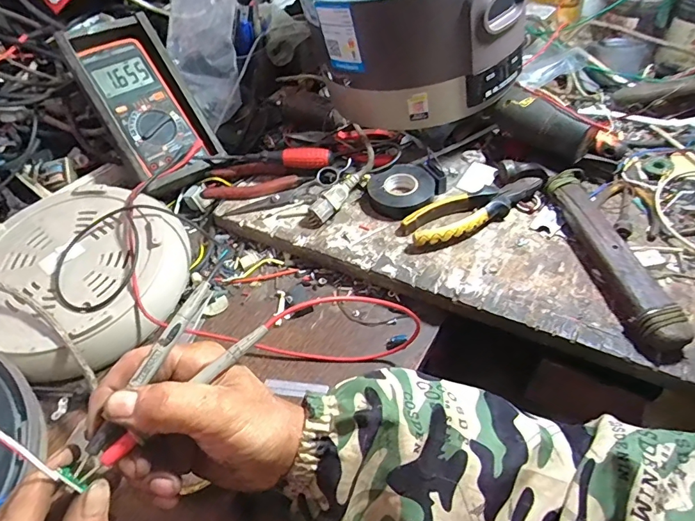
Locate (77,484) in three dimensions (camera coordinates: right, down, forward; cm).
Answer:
(-14.0, 11.6, 23.1)

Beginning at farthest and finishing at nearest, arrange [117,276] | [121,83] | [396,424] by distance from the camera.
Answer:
[121,83] > [117,276] > [396,424]

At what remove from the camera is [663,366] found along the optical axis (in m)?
0.349

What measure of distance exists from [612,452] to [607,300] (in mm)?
145

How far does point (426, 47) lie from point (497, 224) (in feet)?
0.677

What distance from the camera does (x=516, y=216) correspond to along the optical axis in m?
0.476

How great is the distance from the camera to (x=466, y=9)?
40.5 centimetres

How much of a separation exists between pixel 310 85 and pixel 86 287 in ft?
1.374

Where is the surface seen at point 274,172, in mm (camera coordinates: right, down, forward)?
(-90, -108, 547)

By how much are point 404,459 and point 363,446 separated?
0.031m

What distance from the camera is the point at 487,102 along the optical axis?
484 mm

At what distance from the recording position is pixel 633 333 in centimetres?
36.3

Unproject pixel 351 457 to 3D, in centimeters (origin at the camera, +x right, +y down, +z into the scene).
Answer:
(0.2, 12.0, 27.0)

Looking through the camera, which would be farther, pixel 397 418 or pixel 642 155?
pixel 642 155

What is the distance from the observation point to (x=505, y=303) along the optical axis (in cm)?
40.1

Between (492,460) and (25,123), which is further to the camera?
(25,123)

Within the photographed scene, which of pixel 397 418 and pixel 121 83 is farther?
pixel 121 83

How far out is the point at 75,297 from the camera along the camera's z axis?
1.389 ft

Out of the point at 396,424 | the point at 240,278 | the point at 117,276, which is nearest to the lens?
the point at 396,424

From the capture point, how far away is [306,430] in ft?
0.916

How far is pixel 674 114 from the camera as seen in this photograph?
0.552 meters

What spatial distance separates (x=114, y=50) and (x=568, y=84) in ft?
1.938

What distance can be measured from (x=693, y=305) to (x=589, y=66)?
1.263 feet
